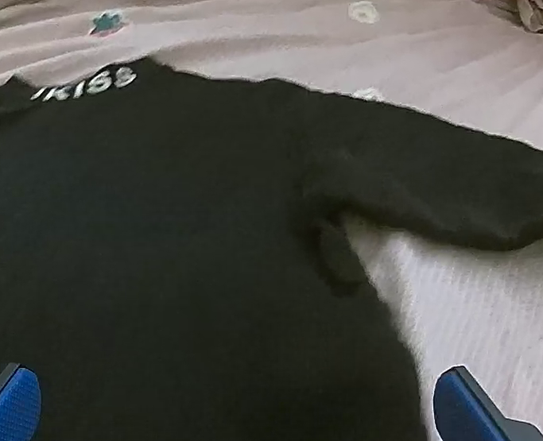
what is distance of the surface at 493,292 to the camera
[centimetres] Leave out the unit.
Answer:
23.2
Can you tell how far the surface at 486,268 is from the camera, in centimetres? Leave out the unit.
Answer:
24.4
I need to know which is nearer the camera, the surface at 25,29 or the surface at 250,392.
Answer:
surface at 250,392
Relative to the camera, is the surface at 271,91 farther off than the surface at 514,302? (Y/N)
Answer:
Y
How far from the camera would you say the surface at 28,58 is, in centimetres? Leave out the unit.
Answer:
45.0
